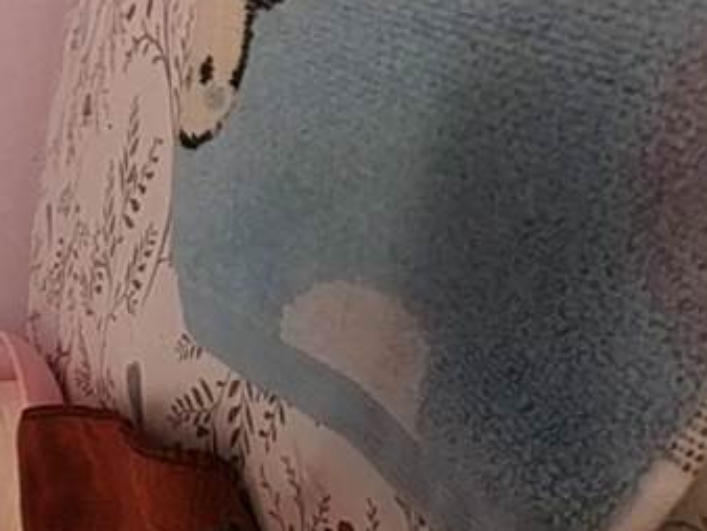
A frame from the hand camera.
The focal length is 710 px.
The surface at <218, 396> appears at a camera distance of 201 mm.
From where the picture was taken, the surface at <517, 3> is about 102 mm away.
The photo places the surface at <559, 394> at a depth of 101 mm.
